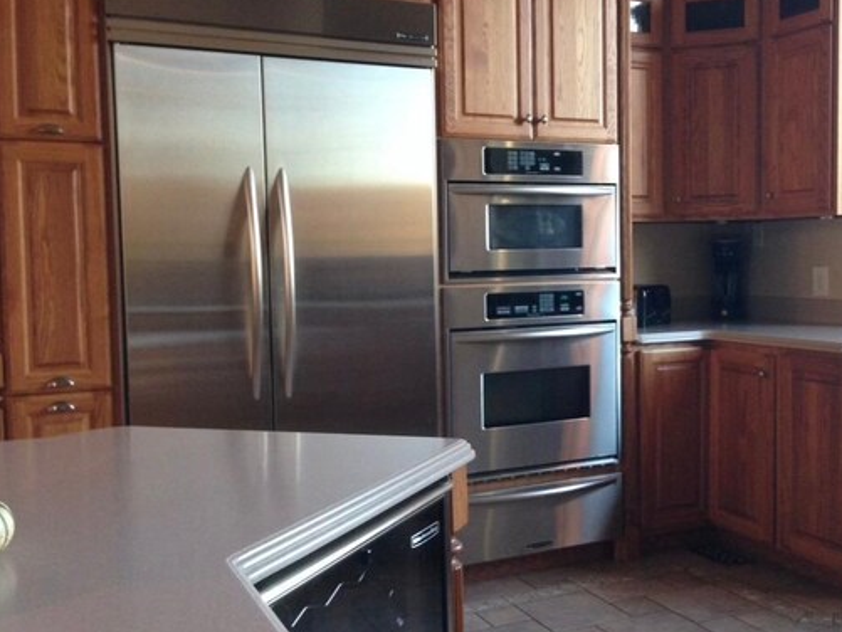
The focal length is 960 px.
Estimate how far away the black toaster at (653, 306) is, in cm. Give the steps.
Edge pixels: (652, 284), (652, 327)
Real span ≈ 18.0 cm
Apparent span = 327 − 284 = 43 px
Depth = focal length × real span ÷ apparent span = 960 × 18.0 ÷ 43 = 401.9 cm
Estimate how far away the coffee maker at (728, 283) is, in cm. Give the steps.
Edge pixels: (728, 236), (728, 320)
Real span ≈ 37.3 cm
Apparent span = 320 − 236 = 84 px
Depth = focal length × real span ÷ apparent span = 960 × 37.3 ÷ 84 = 426.3 cm
